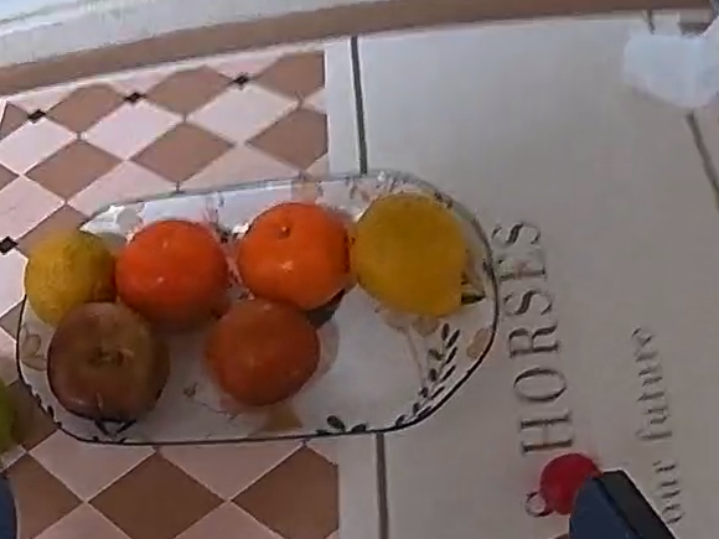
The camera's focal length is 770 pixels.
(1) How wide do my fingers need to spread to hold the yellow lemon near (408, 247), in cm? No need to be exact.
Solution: Best guess: 6 cm.
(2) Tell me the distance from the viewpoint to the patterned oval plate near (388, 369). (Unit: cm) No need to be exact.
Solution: About 40 cm from the camera.
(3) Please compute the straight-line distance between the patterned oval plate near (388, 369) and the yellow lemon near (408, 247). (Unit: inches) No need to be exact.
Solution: That's roughly 3 in.
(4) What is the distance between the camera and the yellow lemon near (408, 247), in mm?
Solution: 378 mm.
